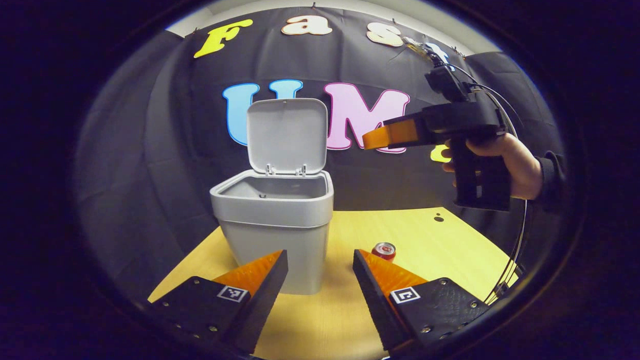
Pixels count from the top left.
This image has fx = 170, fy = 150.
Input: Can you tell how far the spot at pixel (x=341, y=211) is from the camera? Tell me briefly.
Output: Close to 0.765 m.
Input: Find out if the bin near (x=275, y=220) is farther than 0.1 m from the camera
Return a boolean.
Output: true
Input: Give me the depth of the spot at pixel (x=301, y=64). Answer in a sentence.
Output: That's 0.500 m.
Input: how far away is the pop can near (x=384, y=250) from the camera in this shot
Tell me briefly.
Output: Maybe 0.346 m.
